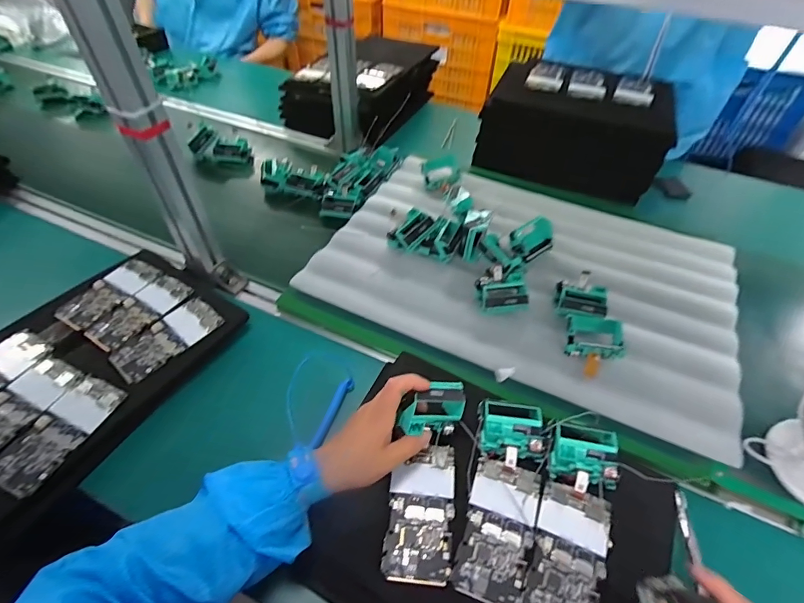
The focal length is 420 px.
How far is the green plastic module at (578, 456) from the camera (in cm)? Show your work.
Edge pixels: (546, 467), (618, 466)
Physical span: about 7.9 cm
Span in the image = sqrt((618 - 546)^2 + (467 - 466)^2) = 72 px
Depth = focal length * physical span / span in the image = 420 * 7.9 / 72 = 46.1 cm
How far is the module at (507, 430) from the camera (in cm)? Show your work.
Edge pixels: (478, 429), (542, 429)
Physical span: about 7.3 cm
Span in the image = 542 - 478 = 64 px
Depth = focal length * physical span / span in the image = 420 * 7.3 / 64 = 47.9 cm
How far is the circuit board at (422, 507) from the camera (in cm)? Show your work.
Edge pixels: (431, 445), (422, 585)
Physical span: about 14.4 cm
Span in the image = sqrt((431 - 422)^2 + (585 - 445)^2) = 140 px
Depth = focal length * physical span / span in the image = 420 * 14.4 / 140 = 43.2 cm
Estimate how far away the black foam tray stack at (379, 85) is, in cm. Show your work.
Edge pixels: (280, 95), (431, 95)
Physical span: about 36.3 cm
Span in the image = 431 - 280 = 151 px
Depth = focal length * physical span / span in the image = 420 * 36.3 / 151 = 101.0 cm
